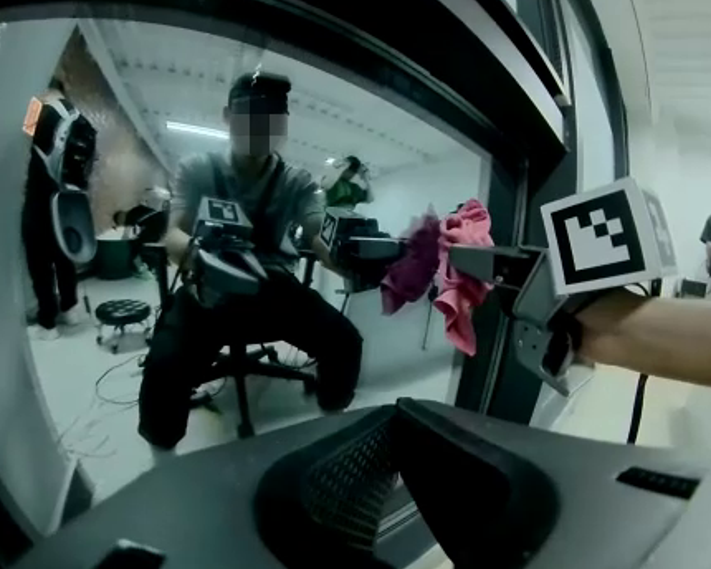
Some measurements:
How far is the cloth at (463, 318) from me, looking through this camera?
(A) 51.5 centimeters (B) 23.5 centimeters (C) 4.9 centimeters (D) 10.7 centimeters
(B)
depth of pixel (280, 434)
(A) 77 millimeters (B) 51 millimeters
(A)
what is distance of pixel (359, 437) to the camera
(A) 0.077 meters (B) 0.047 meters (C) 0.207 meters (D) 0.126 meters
(A)
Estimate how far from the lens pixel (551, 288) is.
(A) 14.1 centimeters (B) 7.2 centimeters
(A)
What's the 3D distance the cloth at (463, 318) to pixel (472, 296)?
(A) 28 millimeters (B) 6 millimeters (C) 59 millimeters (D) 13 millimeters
(A)
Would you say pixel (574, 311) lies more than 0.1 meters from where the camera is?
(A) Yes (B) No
(A)
